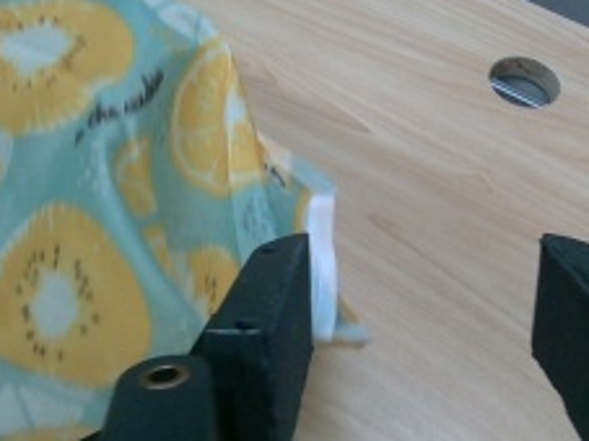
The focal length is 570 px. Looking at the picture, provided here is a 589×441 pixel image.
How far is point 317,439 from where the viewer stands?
0.250m

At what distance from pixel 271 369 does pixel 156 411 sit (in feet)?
0.052

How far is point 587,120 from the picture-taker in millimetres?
348

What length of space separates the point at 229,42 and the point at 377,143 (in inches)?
5.14

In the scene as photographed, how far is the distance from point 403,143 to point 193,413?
0.981 feet

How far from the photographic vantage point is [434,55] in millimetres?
385

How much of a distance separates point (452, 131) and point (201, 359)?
30.6 cm

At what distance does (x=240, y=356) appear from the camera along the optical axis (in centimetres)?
7.3

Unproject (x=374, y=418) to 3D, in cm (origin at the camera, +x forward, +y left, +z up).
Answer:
(25.3, -3.7, -9.1)

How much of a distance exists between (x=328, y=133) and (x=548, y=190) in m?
0.138

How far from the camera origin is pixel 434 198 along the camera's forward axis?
0.319m

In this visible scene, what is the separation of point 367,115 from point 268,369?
30.0 centimetres

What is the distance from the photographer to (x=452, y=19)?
1.334 feet

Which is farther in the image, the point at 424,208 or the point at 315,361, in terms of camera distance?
the point at 424,208

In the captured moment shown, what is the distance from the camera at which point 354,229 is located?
310 millimetres

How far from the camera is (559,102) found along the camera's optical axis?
1.176 feet

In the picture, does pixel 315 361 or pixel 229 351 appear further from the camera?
pixel 315 361

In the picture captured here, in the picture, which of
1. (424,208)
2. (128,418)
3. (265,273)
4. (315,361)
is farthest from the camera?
(424,208)

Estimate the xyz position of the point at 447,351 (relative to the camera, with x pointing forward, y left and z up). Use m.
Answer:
(0.268, -0.075, -0.065)

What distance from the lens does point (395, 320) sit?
279 millimetres

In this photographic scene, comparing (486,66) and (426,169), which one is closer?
(426,169)

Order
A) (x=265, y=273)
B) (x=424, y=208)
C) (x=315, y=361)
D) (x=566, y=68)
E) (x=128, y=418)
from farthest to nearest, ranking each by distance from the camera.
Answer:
1. (x=566, y=68)
2. (x=424, y=208)
3. (x=315, y=361)
4. (x=265, y=273)
5. (x=128, y=418)

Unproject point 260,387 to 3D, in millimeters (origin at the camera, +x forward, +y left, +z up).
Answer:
(74, 4, -22)
